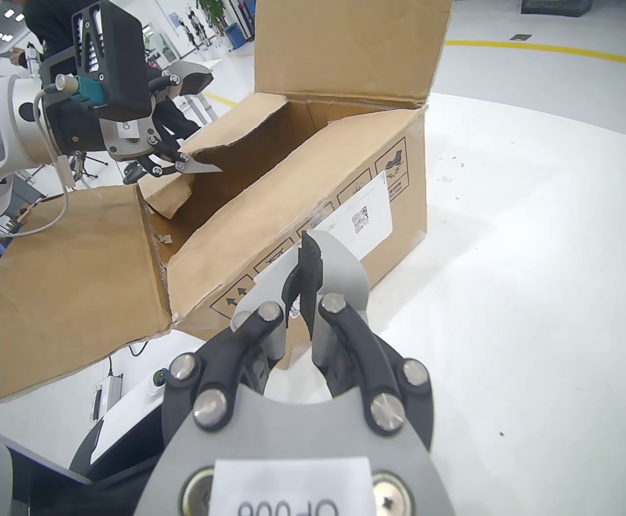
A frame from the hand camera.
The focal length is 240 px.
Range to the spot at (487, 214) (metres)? 0.268
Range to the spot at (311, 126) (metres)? 0.296
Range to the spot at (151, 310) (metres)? 0.159
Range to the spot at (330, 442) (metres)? 0.053
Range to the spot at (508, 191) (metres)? 0.272
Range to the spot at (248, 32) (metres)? 4.739
